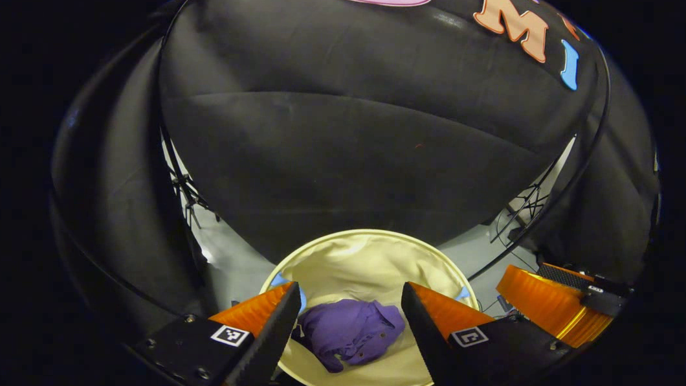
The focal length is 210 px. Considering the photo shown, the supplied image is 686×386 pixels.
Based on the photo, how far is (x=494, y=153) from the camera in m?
0.470

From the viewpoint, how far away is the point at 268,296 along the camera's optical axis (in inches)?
4.54

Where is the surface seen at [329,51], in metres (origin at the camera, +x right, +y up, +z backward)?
(-0.030, 0.309, -0.309)

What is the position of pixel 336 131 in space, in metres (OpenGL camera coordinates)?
(-0.014, 0.150, -0.423)

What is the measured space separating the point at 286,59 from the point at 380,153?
31.7cm

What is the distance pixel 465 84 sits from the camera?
35.2cm

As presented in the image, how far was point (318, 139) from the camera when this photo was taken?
1.415 ft

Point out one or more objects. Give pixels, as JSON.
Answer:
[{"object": "purple garment", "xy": [350, 333]}, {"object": "round cream laundry hamper", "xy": [366, 252]}]

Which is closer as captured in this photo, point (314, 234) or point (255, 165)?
point (255, 165)

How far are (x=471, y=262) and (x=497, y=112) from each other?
847mm

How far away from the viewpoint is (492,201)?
636 millimetres

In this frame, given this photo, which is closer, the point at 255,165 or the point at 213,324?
the point at 213,324

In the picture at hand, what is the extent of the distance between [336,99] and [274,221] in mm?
422

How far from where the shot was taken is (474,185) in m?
0.563

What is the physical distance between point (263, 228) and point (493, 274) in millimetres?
1141

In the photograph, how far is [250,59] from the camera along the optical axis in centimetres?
29.1

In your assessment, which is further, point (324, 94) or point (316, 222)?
point (316, 222)

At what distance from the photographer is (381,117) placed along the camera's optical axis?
41.1 centimetres
